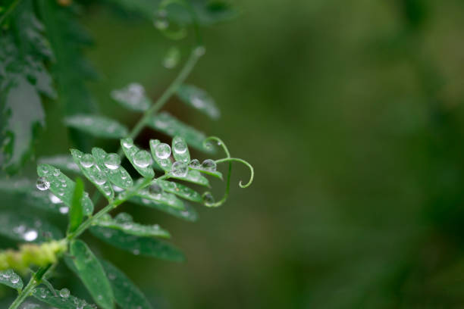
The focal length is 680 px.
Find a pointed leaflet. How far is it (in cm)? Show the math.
Location: (138, 244)
Endpoints: (90, 230), (183, 257)
Size in the image = sqrt((183 - 90)^2 + (257 - 230)^2) = 97 px
Actual size: about 2.2 cm
Depth = focal length * actual size / size in the image = 680 * 2.2 / 97 = 15.4 cm
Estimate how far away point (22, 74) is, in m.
0.16
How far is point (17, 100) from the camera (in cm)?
15.6
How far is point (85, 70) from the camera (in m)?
0.18
